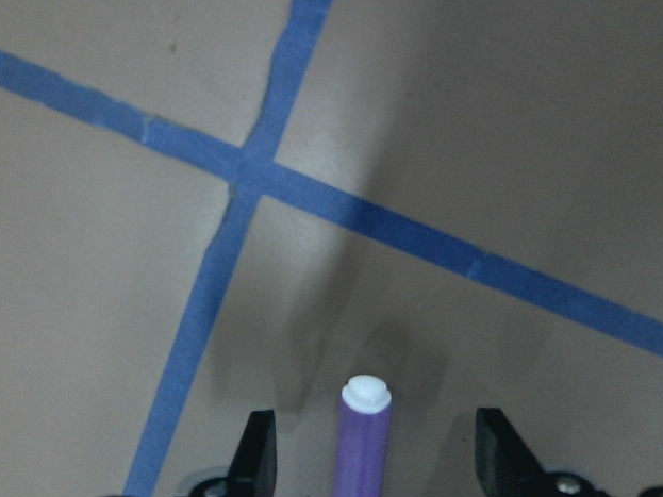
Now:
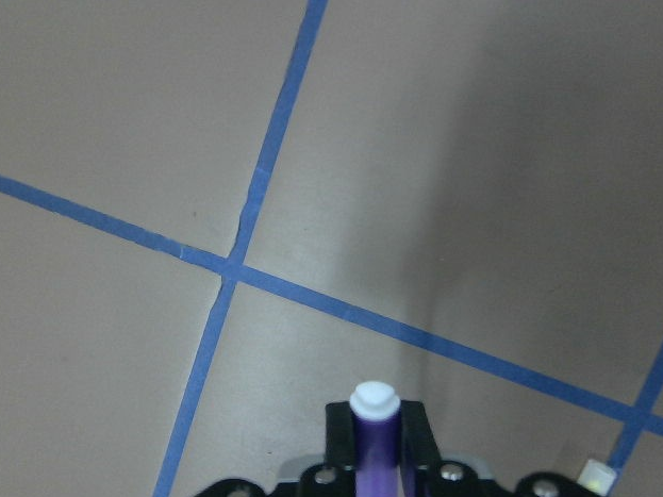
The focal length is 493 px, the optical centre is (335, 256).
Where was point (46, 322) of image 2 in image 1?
out of view
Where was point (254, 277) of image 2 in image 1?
[296, 187]
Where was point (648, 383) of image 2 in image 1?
out of view
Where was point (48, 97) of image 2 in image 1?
out of view
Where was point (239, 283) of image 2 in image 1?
[266, 199]
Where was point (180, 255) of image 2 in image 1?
[142, 137]
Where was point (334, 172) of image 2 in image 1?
out of view
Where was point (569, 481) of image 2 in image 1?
on the gripper
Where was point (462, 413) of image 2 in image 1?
[645, 438]
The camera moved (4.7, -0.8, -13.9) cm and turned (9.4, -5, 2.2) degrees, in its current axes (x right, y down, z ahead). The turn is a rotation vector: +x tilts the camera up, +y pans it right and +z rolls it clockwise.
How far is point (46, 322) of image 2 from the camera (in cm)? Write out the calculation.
In image 1: out of view, so can't triangulate
Depth ≈ 30.2 cm
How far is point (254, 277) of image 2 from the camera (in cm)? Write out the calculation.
In image 1: (296, 187)
Lens distortion: small
Corrected for the turn = (296, 187) rotated by (-9.4, 5, -2.2) degrees = (338, 269)
Shift in x = 338 - 254 = 84 px
Pixels from centre = 338 - 335 = 3 px
Depth = (focal length · move right - pixels from centre · move ahead) / shift = (493 · 4.7 - 3 · (-13.9)) / 84 = (2317.1 - (-41.7)) / 84 = 2358.8 / 84 = 28.1 cm
